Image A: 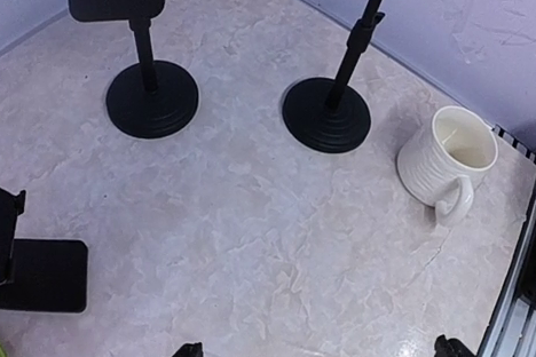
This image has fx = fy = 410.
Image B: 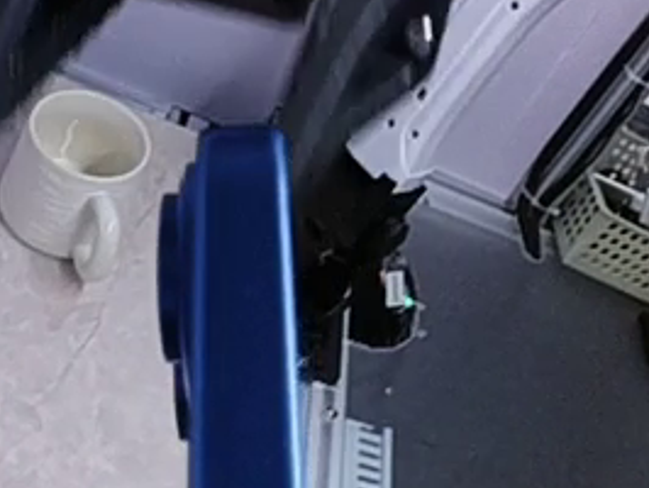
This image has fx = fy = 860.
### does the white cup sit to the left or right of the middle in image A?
right

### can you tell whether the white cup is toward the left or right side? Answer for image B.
left

